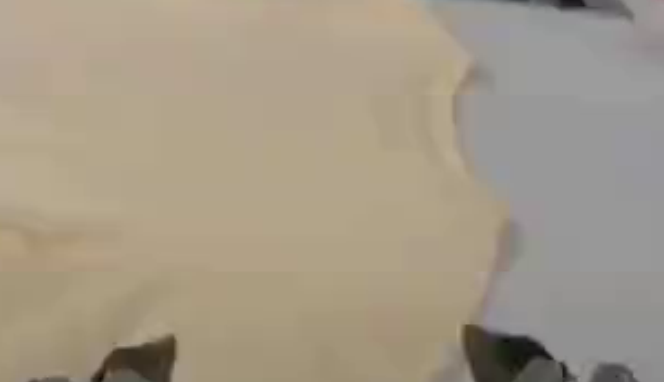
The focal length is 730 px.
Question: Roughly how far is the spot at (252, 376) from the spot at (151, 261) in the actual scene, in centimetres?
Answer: 7.2 cm

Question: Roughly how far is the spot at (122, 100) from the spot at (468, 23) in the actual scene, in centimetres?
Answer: 27.5 cm

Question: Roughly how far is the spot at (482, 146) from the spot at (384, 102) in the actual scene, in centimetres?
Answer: 6.4 cm

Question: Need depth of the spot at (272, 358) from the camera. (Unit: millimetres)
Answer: 279 mm

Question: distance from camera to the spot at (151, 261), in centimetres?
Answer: 30.9 cm

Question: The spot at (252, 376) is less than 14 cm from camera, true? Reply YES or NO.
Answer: NO

